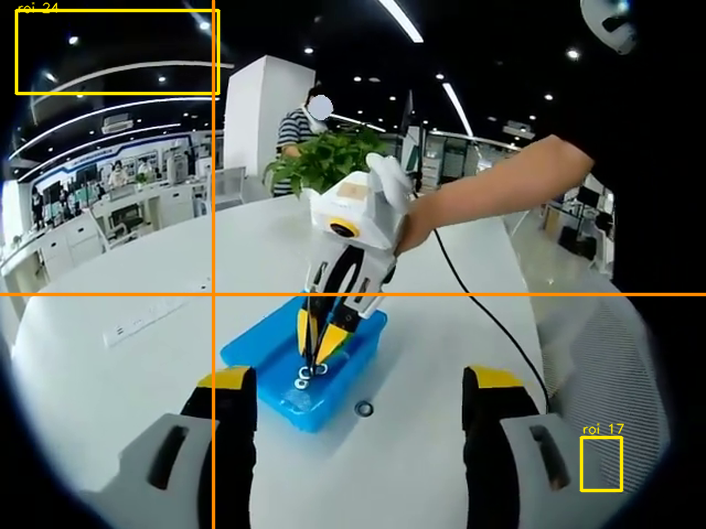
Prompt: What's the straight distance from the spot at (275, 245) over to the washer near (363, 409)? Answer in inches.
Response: 19.1

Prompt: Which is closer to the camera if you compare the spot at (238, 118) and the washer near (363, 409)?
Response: washer near (363, 409)

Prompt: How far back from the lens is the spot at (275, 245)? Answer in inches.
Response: 23.3

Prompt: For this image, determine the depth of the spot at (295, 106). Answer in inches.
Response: 111.3

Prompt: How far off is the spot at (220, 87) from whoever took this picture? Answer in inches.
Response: 118.6

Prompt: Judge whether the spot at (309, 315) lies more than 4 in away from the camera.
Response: yes

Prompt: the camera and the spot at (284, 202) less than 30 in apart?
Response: no

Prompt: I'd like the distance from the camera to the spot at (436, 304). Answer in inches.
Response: 15.6

